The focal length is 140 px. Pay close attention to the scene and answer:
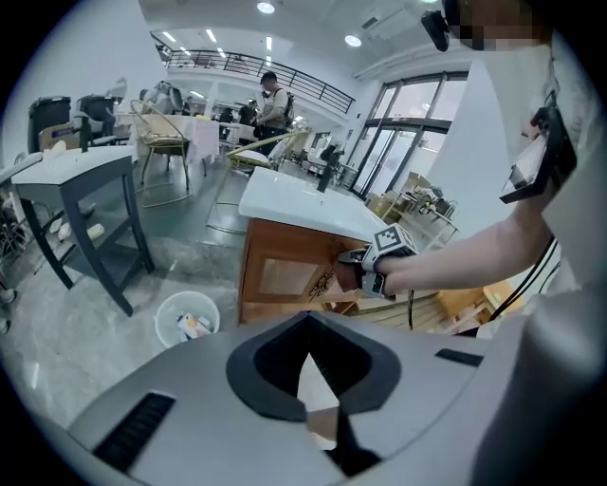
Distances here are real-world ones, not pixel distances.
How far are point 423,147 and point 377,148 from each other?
1542mm

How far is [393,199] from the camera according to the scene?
7.433ft

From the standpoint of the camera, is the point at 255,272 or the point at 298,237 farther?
the point at 255,272

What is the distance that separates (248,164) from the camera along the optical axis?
2.567 ft

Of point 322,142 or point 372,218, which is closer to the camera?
point 372,218

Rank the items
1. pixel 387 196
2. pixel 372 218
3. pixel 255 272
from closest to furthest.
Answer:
1. pixel 255 272
2. pixel 372 218
3. pixel 387 196

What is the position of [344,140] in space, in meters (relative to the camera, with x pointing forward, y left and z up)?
(4.669, -1.485, 3.810)

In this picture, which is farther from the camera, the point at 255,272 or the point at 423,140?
the point at 423,140

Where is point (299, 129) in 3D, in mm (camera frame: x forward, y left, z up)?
(698, 35, 634)

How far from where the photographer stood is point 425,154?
2.381 meters

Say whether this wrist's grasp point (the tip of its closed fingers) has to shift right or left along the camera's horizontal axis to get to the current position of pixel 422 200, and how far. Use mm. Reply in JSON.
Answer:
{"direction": "right", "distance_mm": 1611}

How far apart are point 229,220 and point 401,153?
4.171 m

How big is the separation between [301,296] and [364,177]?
454.9cm

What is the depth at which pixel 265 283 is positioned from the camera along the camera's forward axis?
46.0 cm

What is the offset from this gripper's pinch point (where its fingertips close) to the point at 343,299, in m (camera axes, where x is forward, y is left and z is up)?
(0.553, -0.180, -0.234)

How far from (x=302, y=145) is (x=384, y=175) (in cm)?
332.9

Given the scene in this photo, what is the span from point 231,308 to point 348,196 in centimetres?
95.8

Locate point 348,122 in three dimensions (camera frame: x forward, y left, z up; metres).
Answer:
(4.401, -1.628, 4.456)

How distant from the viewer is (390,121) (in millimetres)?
3138

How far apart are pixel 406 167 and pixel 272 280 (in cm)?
398.0

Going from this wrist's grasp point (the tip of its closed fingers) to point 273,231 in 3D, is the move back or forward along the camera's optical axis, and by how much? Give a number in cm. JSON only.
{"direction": "forward", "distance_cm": 22.8}

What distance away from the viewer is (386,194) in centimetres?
246.8

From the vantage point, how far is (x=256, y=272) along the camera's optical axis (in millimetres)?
417

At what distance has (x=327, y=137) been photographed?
486.3 cm

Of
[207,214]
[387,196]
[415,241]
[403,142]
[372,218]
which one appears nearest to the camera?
[372,218]

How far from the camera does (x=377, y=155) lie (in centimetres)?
364.1

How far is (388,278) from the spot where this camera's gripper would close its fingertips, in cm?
22.9
